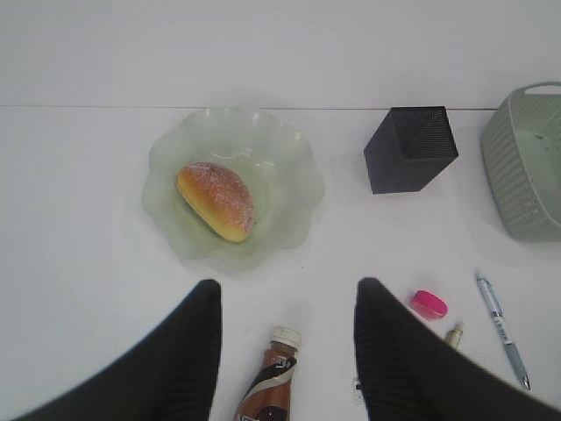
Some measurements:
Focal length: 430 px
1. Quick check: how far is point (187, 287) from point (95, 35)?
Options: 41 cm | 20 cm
41 cm
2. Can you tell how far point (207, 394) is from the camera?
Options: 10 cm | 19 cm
10 cm
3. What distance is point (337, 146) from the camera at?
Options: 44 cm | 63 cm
63 cm
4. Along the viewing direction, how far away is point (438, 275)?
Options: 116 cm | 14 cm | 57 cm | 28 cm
57 cm
